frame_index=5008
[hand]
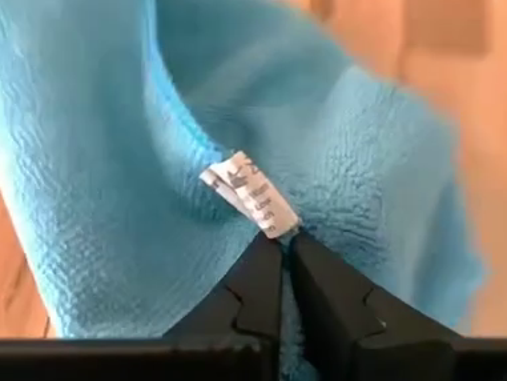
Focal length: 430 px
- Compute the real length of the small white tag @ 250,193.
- 2.8 cm
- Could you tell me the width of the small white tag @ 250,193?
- 1.1 cm
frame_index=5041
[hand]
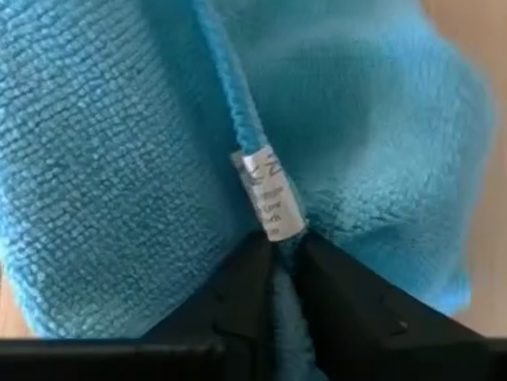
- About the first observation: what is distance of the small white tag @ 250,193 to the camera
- 10.9 cm
